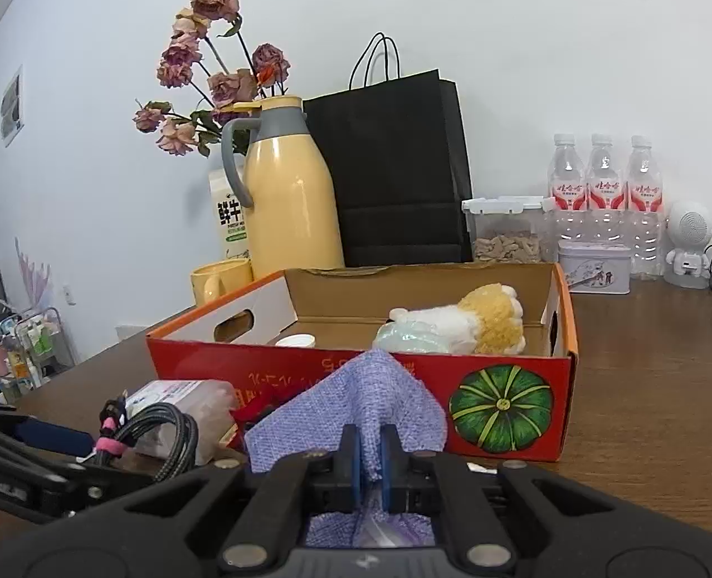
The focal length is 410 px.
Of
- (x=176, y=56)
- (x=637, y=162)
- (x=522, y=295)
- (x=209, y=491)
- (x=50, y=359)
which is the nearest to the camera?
(x=209, y=491)

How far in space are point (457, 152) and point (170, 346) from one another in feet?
1.563

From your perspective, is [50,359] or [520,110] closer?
[520,110]

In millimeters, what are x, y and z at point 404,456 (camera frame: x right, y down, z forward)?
(13, 43, 101)

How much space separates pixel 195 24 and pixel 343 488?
2.499 feet

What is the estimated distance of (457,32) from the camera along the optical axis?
0.603 metres

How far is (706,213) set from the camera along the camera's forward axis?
44.9 cm

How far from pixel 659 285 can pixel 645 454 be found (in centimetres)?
42.7

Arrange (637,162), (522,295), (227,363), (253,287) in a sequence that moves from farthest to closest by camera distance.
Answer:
(637,162) → (253,287) → (522,295) → (227,363)

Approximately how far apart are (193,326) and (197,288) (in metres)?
0.228

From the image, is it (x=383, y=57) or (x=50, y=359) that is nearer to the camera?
(x=383, y=57)

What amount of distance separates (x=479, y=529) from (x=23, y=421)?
27.1 centimetres

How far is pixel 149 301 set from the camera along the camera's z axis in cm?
117.4

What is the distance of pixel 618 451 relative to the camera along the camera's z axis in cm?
20.4

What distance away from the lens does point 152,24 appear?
89.7 centimetres

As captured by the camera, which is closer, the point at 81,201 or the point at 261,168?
the point at 261,168

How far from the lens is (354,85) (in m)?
0.713

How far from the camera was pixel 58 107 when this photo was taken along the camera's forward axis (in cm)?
119.3

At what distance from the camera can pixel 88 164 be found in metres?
1.166

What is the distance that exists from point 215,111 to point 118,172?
0.701 meters

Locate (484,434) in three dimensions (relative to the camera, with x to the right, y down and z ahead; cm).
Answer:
(7.4, 8.3, 22.1)

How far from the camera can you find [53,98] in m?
1.202

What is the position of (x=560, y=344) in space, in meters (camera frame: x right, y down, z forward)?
(0.129, 0.032, 0.236)
